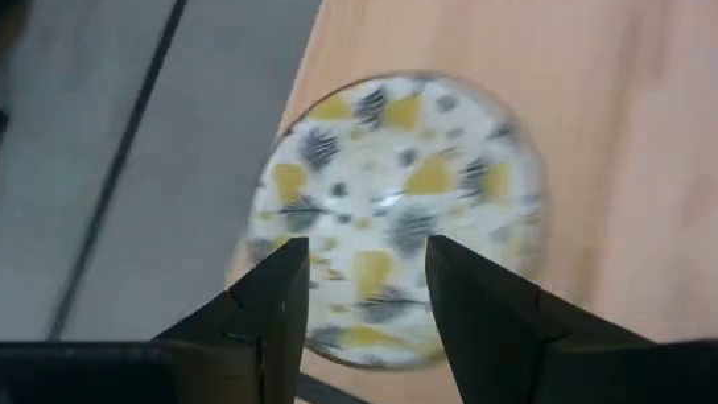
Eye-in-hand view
### how much further forward from fingertips to the white floral-patterned mini bowl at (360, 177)
(A) 12 cm (B) 17 cm
(A)

